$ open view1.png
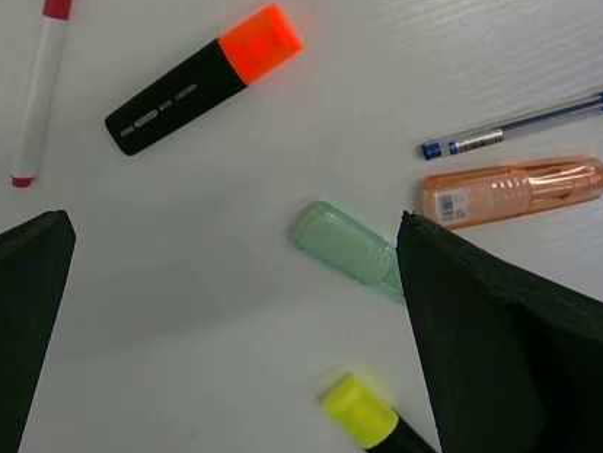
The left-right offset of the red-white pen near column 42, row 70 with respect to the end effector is 4.0 in to the left.
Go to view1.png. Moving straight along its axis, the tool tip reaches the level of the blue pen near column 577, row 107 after 4.1 in.
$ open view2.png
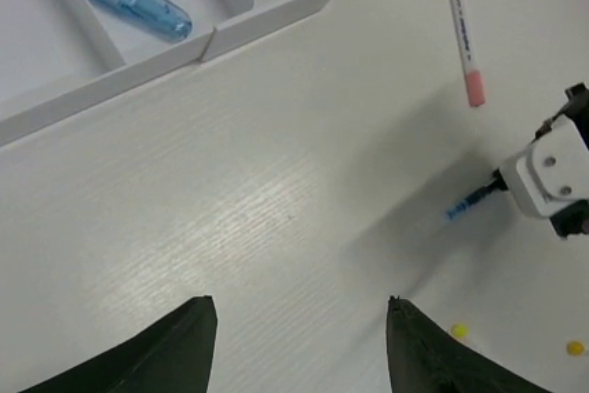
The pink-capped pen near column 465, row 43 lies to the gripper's right.
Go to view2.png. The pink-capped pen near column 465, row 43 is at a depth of 19.7 in.
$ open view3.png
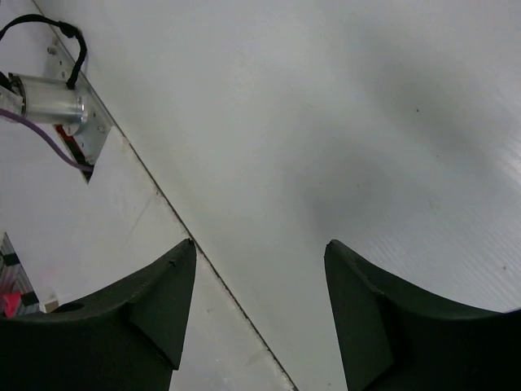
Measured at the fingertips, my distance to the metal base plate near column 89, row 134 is 17.4 in.
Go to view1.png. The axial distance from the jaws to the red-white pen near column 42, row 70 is 5.5 in.
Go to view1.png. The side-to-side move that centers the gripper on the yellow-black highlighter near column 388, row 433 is 3.0 in to the right.
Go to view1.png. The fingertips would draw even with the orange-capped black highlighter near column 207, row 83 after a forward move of 4.7 in.
